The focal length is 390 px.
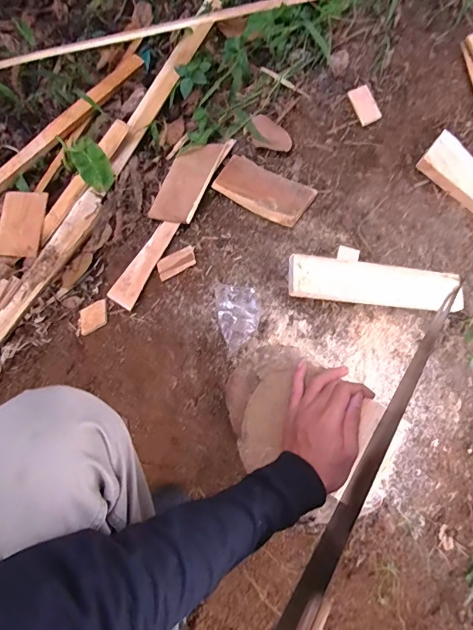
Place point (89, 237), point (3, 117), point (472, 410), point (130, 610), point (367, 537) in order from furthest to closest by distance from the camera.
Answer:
point (3, 117) > point (89, 237) > point (472, 410) > point (367, 537) > point (130, 610)

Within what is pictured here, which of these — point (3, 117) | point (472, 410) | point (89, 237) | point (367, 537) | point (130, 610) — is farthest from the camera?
point (3, 117)

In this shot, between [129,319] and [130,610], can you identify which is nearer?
[130,610]

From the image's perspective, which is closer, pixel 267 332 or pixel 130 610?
pixel 130 610

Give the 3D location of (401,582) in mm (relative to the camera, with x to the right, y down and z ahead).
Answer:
(291, 471, 691)

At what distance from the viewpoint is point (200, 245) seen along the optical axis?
2.380 feet

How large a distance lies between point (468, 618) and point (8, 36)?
5.692 ft

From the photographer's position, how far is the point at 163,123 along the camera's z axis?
35.77 inches

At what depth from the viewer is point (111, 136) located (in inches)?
34.64

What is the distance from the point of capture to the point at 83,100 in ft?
3.179

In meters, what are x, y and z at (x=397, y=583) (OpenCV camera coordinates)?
(0.282, 0.473, 0.690)

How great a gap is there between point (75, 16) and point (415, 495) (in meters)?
1.459

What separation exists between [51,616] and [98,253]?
2.304ft

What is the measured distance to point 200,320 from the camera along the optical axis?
67.2cm

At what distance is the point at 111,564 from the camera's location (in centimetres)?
27.7

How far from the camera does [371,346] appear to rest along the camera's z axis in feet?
2.116

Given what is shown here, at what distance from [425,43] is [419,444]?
70.6 centimetres

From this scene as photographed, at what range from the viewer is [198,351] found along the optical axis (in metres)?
0.656

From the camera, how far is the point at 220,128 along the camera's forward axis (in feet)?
2.679

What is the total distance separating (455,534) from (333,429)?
48.0cm

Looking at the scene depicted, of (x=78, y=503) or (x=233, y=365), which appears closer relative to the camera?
(x=78, y=503)

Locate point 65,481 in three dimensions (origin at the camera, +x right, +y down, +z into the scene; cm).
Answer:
(-12.6, 12.3, 29.0)

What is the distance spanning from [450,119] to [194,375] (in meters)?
0.638
